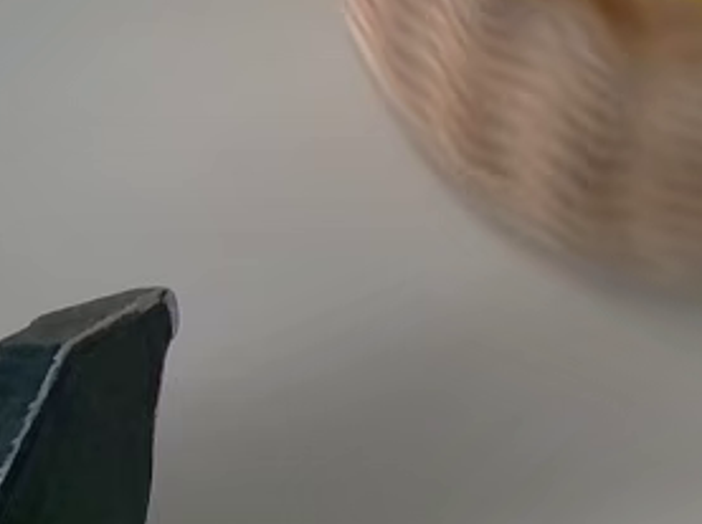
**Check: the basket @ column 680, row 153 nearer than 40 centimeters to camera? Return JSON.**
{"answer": true}

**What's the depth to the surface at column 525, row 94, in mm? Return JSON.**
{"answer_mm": 235}

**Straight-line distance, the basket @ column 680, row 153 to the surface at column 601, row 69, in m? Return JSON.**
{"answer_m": 0.030}

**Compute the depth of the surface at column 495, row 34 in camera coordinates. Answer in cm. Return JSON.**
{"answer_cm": 22.8}

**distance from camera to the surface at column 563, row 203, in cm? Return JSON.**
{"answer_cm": 25.8}

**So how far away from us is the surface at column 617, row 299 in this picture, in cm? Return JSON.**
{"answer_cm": 27.3}

